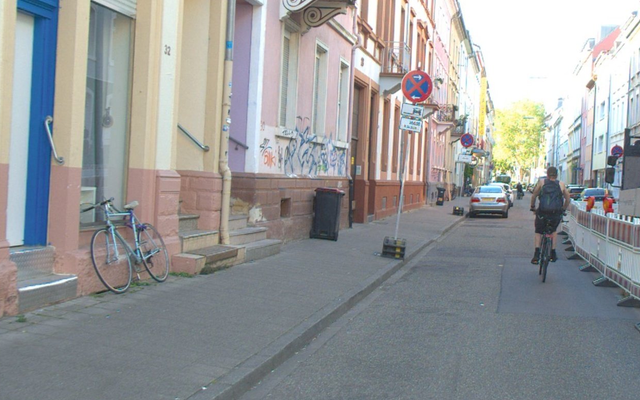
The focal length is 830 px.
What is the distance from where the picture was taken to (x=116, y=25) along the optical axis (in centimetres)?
995

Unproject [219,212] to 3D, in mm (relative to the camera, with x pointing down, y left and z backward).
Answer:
(166, 1443, -12122)

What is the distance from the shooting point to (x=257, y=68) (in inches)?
543

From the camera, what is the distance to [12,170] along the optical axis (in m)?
8.01

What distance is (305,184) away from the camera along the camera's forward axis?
1690 cm

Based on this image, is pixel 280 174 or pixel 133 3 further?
pixel 280 174

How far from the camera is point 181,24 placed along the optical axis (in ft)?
34.5

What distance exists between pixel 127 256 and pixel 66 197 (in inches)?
47.5

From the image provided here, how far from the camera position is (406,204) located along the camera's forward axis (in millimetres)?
33384

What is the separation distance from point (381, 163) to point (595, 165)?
51504mm

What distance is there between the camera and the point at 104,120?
994 cm

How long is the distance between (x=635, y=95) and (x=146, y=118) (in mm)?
47457

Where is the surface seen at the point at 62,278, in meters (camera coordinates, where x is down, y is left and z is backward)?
(0.68, 2.37, -7.91)

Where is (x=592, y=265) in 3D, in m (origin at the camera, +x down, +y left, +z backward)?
(1.15, -4.99, -14.88)

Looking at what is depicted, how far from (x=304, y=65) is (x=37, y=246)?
370 inches

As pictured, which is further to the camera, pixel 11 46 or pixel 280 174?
pixel 280 174

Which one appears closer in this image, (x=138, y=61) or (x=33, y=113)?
(x=33, y=113)

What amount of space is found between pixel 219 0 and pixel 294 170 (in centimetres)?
499

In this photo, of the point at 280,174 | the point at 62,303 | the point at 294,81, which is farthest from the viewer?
the point at 294,81

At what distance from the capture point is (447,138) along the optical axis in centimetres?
5237

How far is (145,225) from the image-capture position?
961 cm

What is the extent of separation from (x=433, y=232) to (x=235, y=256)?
39.7ft

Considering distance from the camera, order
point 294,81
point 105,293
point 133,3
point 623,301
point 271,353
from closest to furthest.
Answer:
1. point 271,353
2. point 105,293
3. point 133,3
4. point 623,301
5. point 294,81
